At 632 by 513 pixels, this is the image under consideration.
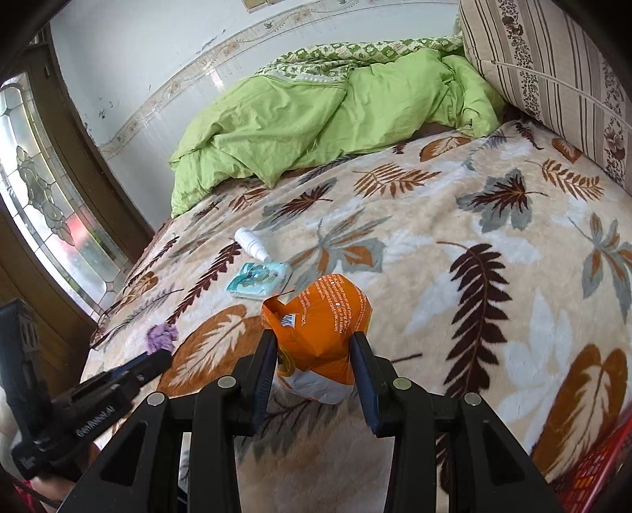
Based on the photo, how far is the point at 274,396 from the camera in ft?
0.607

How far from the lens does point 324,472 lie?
129 mm

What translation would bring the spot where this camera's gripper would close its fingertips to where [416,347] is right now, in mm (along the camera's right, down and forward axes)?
(80, 22, 41)

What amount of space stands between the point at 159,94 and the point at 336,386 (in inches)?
48.26

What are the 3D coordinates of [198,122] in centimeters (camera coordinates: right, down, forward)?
(-36.3, -48.0, 60.8)

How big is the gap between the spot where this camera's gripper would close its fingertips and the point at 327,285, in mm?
32

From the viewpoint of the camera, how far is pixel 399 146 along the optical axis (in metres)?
0.503

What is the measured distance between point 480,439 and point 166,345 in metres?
0.355

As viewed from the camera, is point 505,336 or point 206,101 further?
point 206,101

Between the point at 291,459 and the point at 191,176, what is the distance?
0.778 metres

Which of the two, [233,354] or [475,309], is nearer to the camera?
[475,309]

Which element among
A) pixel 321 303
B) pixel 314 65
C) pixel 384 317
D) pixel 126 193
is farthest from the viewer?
pixel 126 193

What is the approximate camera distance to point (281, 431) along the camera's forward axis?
161mm

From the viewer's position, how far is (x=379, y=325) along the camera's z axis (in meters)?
0.200

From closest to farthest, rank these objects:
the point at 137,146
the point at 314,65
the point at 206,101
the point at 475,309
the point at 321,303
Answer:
1. the point at 321,303
2. the point at 475,309
3. the point at 314,65
4. the point at 206,101
5. the point at 137,146

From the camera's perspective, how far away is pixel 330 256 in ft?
0.996

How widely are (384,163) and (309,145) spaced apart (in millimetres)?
212

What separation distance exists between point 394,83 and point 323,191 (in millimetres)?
378

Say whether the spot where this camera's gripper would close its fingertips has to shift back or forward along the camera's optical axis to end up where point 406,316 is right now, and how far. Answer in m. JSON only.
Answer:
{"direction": "forward", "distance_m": 0.066}

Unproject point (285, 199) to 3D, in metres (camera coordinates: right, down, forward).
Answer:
(-0.054, -0.151, 0.488)

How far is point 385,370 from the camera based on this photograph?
3.13 inches

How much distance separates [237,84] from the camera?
599 millimetres

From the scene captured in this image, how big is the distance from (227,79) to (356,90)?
559mm

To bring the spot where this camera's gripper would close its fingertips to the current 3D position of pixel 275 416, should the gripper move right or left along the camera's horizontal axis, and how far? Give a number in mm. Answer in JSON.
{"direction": "left", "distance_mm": 31}

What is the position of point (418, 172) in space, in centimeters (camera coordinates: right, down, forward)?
(18.7, -17.5, 37.0)

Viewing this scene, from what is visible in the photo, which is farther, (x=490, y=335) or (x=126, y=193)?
(x=126, y=193)

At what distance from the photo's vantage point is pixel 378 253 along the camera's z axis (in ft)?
0.887
